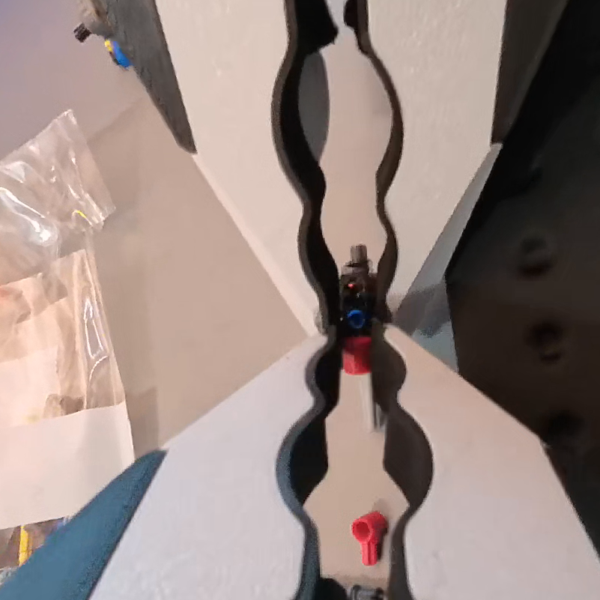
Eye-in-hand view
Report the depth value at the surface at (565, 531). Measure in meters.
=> Maybe 0.073 m.
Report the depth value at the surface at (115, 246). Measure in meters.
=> Maybe 0.286 m.
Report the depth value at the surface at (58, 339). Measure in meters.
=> Maybe 0.289 m.
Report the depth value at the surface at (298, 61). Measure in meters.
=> Maybe 0.132 m.
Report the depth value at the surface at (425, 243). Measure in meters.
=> Maybe 0.137 m.
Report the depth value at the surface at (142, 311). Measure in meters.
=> Maybe 0.265 m.
